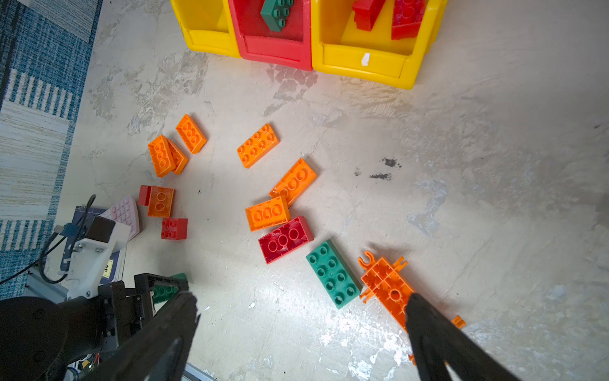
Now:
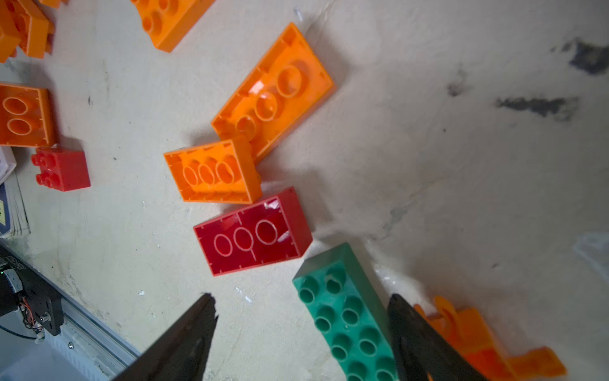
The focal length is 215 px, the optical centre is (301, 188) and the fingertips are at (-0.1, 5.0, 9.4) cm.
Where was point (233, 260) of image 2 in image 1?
[277, 253]
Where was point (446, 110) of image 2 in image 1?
[355, 180]
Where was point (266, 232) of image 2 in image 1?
[293, 234]
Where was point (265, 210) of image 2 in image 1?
[293, 223]
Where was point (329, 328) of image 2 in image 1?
[323, 274]
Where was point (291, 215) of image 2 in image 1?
[304, 225]
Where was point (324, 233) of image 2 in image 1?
[318, 236]
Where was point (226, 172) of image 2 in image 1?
[275, 212]
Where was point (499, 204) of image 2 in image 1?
[380, 210]
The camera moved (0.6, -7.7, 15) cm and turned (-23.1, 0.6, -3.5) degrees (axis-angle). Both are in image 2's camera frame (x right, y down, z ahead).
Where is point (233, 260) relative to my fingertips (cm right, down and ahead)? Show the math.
In image 1: (277, 253)
Lens distortion: small
With the camera's turn undone = (277, 253) rotated by (23.1, -0.6, 3.5) degrees = (274, 163)
Shift in y = 163 − 260 = -97 px
Pixels from centre = 163 − 188 = -25 px
Depth = (focal length × move down − pixels from centre × move ahead) ÷ shift = (215 × (-7.7) − (-25) × 15) ÷ (-97) = (-1655.5 − (-375)) ÷ (-97) = -1280.5 ÷ (-97) = 13.2 cm
Right of the camera ≈ -4.2 cm
Down from the camera ≈ 4.2 cm
From the fingertips = (right, down, depth) − fingertips = (-4.2, 4.2, 13.2) − (-0.1, 5.0, 9.4) = (-4.1, -0.8, 3.8) cm
Would the fingertips close on that exact spot? no
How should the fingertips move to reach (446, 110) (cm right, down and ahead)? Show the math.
In image 1: (355, 180)
Lens distortion: small
With the camera's turn undone = (355, 180) rotated by (23.1, -0.6, 3.5) degrees = (361, 91)
Shift in x = 361 − 446 = -85 px
Pixels from centre = 361 − 301 = 60 px
Depth = (focal length × move right − pixels from centre × move ahead) ÷ shift = (215 × 0.6 − 60 × 15) ÷ (-85) = (129 − 900) ÷ (-85) = -771 ÷ (-85) = 9.1 cm
Right of the camera ≈ 6.2 cm
Down from the camera ≈ -3.1 cm
From the fingertips = (right, down, depth) − fingertips = (6.2, -3.1, 9.1) − (-0.1, 5.0, 9.4) = (6.3, -8.1, -0.3) cm
Would the fingertips close on that exact spot? no
